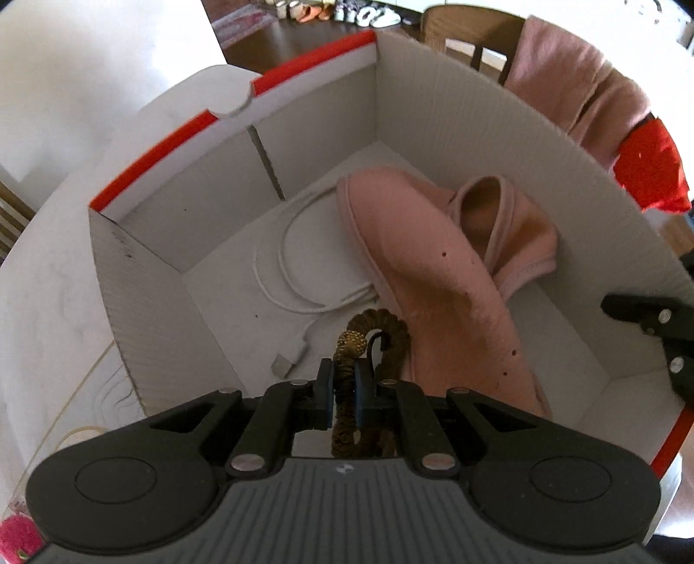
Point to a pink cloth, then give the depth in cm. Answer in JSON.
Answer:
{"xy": [433, 261], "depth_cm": 14.7}

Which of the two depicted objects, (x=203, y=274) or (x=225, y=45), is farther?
(x=225, y=45)

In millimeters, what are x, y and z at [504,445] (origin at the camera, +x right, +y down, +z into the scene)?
(36, 35, 60)

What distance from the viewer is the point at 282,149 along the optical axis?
197mm

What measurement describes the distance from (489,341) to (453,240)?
5.2 cm

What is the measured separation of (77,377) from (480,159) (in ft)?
1.19

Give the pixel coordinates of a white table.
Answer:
(56, 268)

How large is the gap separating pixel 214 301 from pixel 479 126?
205 mm

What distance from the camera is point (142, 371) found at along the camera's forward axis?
0.11m

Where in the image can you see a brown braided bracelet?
(383, 326)

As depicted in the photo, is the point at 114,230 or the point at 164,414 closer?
the point at 164,414

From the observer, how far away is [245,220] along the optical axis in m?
0.23

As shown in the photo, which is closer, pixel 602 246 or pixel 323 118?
pixel 602 246

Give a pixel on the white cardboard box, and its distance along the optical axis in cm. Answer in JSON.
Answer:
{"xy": [477, 99], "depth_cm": 14.1}

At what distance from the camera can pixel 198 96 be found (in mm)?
317

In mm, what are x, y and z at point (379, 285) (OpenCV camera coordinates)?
(21, -3, 189)

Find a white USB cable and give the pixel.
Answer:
(290, 354)

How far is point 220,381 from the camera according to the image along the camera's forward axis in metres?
0.17

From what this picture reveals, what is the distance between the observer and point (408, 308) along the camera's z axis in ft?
0.57

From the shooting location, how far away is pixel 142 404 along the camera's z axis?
0.10 m

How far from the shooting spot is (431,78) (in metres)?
0.16

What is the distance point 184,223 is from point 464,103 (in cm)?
18.6
